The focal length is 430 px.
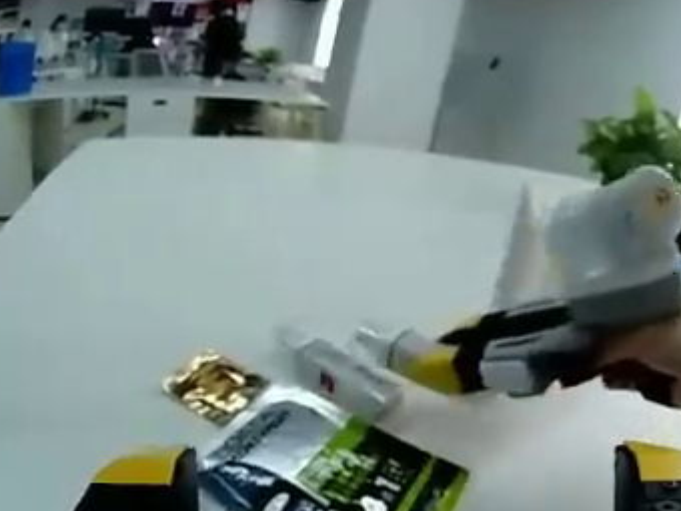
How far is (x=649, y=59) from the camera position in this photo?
1890 millimetres

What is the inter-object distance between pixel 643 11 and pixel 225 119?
3.192m

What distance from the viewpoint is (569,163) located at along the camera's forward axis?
8.332 ft

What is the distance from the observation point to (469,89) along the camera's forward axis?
3.333 metres

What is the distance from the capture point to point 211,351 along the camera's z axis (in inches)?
13.66

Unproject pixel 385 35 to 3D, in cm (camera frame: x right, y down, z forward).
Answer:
(26.3, -148.1, 256.9)

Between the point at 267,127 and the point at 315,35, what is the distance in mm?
3115

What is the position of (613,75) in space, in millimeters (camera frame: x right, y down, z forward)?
(1715, -1200, 2142)

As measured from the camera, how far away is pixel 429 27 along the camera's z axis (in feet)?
8.600

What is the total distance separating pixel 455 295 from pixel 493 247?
0.206 m

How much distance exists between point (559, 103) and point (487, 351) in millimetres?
2962

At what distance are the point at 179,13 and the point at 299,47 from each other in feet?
6.853

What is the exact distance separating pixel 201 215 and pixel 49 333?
12.70 inches

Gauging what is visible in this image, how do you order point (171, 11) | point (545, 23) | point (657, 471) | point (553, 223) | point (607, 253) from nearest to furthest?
point (657, 471) < point (607, 253) < point (553, 223) < point (545, 23) < point (171, 11)

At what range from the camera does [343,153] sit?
44.47 inches

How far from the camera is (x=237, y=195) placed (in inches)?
27.96

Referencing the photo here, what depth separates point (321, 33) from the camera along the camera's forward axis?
5.387m

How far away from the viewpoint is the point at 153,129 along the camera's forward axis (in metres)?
2.133

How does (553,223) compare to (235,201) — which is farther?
(235,201)

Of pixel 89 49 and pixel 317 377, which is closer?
pixel 317 377

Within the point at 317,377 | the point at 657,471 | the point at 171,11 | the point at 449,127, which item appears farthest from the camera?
the point at 171,11

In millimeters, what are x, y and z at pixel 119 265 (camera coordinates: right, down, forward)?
(-260, 9, 448)

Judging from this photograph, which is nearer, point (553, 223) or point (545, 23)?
point (553, 223)
